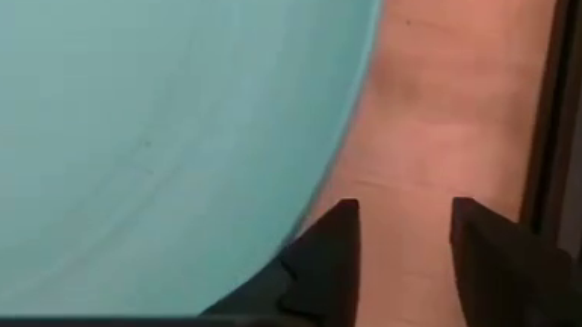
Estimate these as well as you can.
Shift the hand to face the teal plate located at [97, 55]: how much over and up or down?
0.08 m left / 0.03 m up

would 0.013 m of forward travel leave the gripper short of the teal plate located at [97, 55]
Yes or no?
yes

